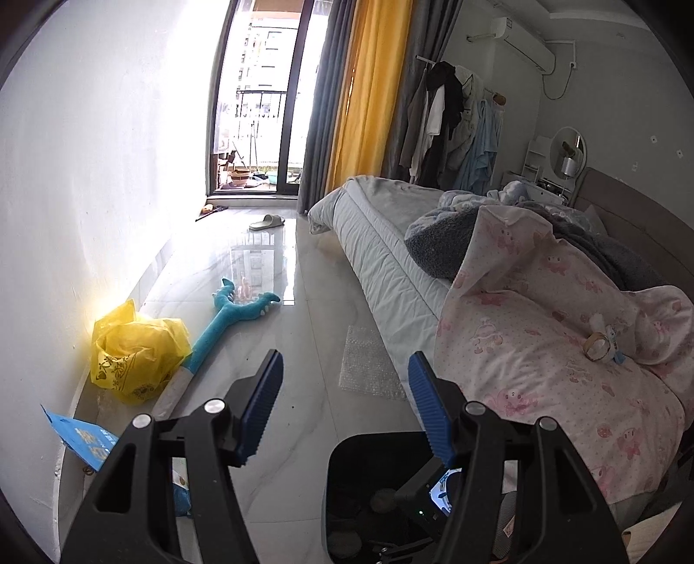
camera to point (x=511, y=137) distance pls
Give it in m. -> Depth: 1.927 meters.
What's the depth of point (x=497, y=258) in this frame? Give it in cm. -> That's 37.0 centimeters.
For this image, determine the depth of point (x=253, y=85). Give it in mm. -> The camera is 2060 millimeters from point (x=253, y=85).
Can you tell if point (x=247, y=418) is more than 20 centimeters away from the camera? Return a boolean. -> false
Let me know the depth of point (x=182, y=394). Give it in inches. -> I'd estimate 23.1 inches.
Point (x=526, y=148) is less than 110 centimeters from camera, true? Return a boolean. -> false
